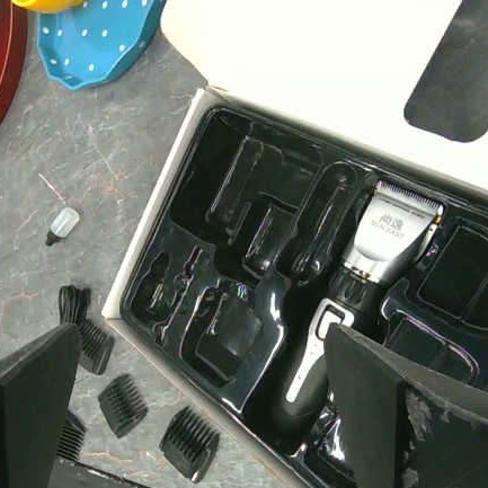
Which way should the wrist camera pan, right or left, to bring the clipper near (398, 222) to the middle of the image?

right

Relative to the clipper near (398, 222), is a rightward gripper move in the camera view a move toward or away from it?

toward

